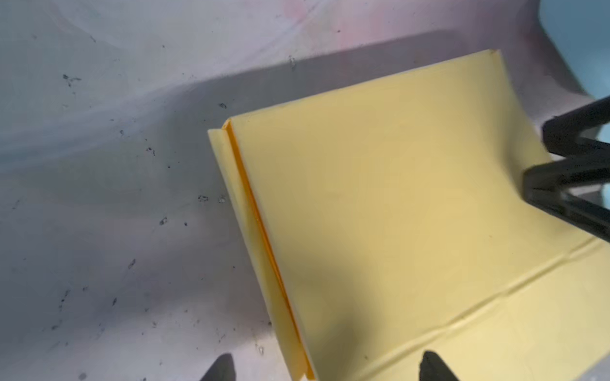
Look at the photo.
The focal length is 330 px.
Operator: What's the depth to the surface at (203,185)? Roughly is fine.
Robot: Depth: 18 centimeters.
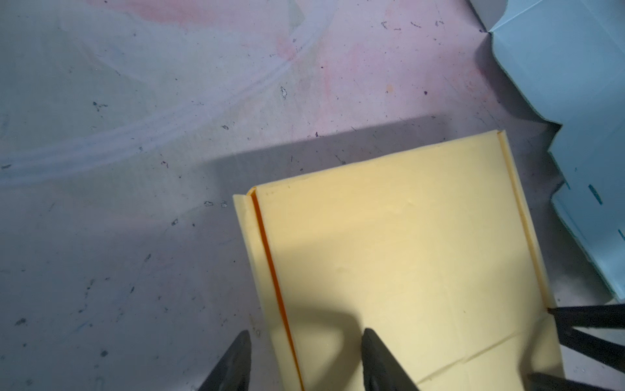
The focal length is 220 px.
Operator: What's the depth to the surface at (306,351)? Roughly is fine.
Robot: Depth: 9 centimeters.
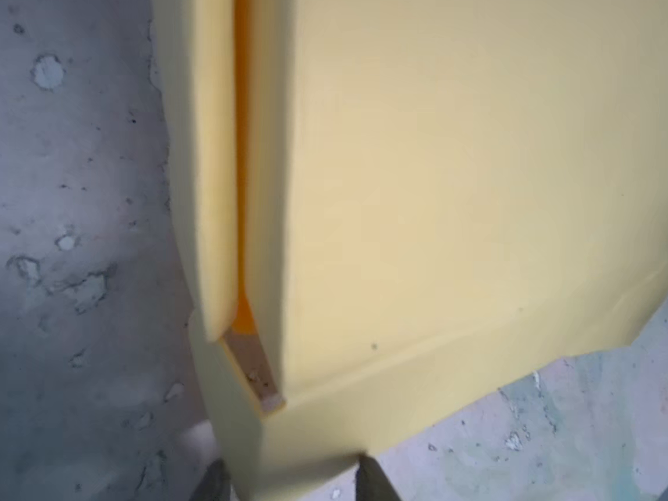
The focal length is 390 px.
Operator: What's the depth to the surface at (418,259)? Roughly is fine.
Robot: Depth: 6 centimeters.
